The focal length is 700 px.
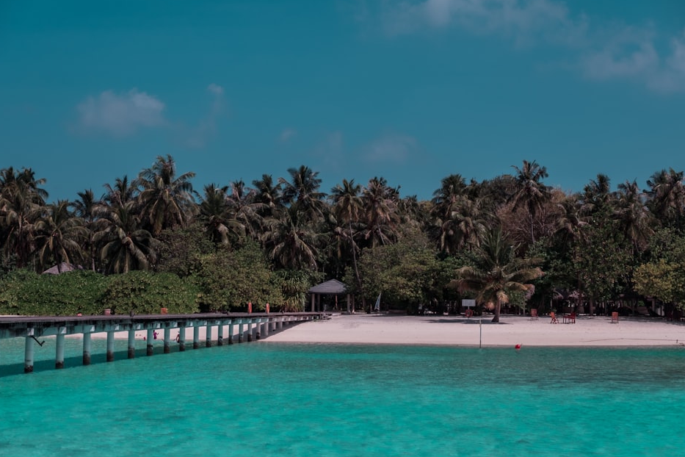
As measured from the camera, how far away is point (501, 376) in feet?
80.0

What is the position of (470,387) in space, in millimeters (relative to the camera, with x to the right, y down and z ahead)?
(3961, 4931, 21752)

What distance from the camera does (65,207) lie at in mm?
63831

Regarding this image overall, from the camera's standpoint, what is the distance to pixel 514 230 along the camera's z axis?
2538 inches

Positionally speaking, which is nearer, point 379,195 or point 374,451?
point 374,451

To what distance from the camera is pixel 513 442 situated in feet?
47.2

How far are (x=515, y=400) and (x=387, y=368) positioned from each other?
7.84 meters

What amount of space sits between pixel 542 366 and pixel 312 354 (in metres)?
10.2

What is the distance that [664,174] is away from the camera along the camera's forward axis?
64588 millimetres

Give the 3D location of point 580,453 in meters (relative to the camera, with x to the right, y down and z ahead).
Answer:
(4.62, 4.38, 13.65)

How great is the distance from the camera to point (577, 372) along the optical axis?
84.2ft

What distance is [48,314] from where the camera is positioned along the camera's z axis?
47.3m

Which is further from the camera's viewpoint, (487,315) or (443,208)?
(443,208)

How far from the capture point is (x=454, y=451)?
1362cm

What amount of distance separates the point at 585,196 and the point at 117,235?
140 feet

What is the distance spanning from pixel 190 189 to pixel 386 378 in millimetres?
39636

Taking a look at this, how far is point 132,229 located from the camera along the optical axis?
56055 mm

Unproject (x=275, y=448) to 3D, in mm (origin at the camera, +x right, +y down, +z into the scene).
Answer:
(-1318, 4336, 13782)

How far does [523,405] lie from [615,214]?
4519 cm

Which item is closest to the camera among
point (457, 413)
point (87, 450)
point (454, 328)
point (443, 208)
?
point (87, 450)

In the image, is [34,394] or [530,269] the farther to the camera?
[530,269]

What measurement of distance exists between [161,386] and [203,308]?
99.9ft

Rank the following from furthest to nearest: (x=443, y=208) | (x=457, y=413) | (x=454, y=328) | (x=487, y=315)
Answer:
1. (x=443, y=208)
2. (x=487, y=315)
3. (x=454, y=328)
4. (x=457, y=413)
